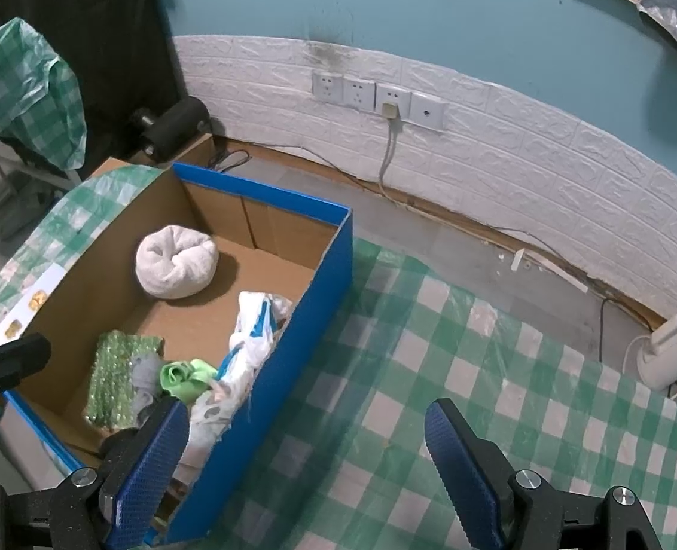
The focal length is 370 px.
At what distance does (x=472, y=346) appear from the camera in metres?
0.35

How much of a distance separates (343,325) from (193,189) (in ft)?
0.75

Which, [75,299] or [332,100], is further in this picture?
[332,100]

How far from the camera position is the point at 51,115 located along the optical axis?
53.0 centimetres

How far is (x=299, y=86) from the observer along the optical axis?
2.853 feet

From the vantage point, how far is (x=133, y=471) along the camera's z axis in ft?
0.22

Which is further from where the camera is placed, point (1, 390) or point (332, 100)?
point (332, 100)

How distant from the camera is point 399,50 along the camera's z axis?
67.7 cm

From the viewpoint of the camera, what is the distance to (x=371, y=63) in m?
0.73

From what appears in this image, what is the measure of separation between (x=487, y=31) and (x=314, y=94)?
471mm

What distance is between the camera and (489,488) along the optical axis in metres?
0.07

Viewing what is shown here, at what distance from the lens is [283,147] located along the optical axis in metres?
1.07

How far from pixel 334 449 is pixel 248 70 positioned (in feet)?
3.18

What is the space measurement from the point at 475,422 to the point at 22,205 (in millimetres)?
1644

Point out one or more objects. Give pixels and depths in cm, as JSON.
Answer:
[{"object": "green-and-white checked cloth", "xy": [412, 354], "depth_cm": 34.2}]

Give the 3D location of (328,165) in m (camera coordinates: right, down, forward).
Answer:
(-0.027, -0.317, 1.041)

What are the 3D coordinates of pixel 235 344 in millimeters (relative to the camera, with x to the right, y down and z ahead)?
(-96, 64, 330)

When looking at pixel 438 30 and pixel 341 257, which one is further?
pixel 438 30
